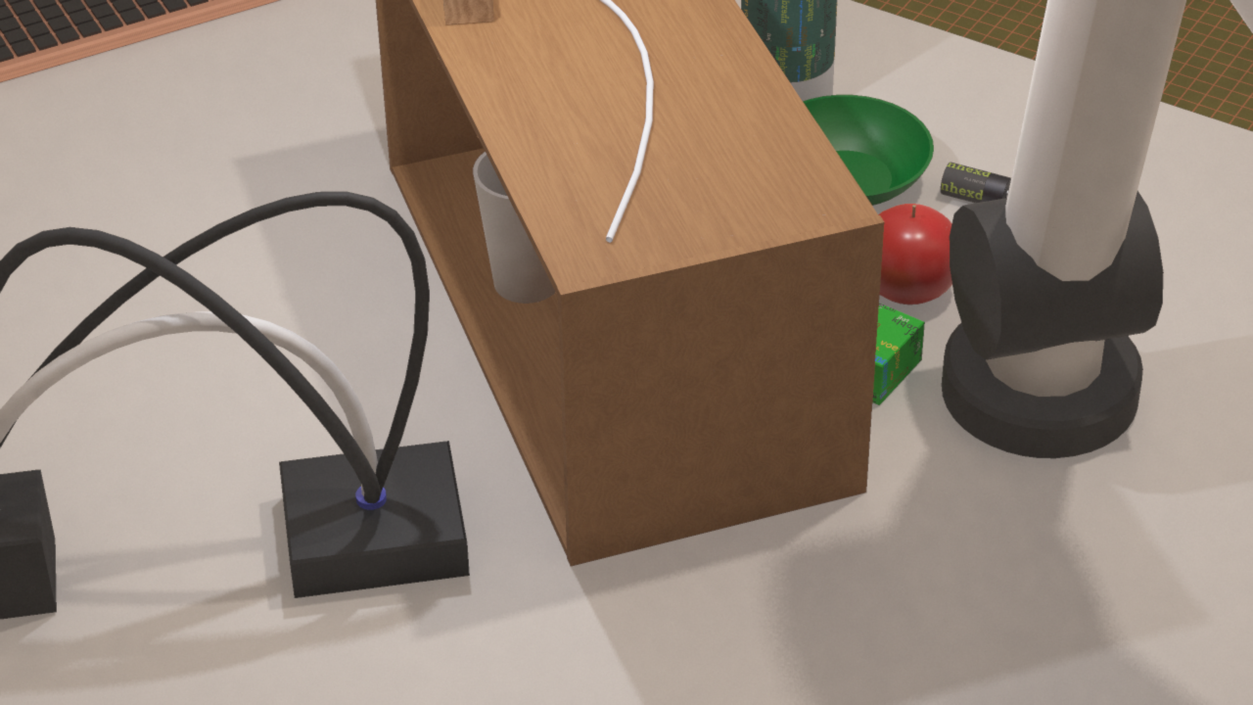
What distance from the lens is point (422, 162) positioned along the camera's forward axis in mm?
2132

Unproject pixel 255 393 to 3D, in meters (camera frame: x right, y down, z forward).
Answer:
(-0.265, 0.029, 1.939)

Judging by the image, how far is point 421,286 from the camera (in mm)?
1726

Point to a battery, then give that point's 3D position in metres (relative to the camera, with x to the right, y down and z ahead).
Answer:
(973,184), at (0.266, -0.129, 2.079)

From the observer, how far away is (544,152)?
1.76m

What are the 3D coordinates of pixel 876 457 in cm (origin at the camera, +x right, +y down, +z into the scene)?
(17.3, 7.3, 188.2)

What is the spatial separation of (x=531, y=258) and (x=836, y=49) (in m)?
0.42

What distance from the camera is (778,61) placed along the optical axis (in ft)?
7.02

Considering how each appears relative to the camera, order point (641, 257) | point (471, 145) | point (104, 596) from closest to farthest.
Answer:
point (641, 257) < point (104, 596) < point (471, 145)

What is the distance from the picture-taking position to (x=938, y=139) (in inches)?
85.00

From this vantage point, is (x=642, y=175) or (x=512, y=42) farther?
(x=512, y=42)

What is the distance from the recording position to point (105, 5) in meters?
2.29

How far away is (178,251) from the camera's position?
5.557ft

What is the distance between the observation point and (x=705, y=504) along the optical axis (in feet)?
5.94

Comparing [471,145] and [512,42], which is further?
[471,145]

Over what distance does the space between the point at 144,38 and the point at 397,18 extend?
1.076ft

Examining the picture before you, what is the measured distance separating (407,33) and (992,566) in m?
0.61

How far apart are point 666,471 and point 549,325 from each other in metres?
0.24
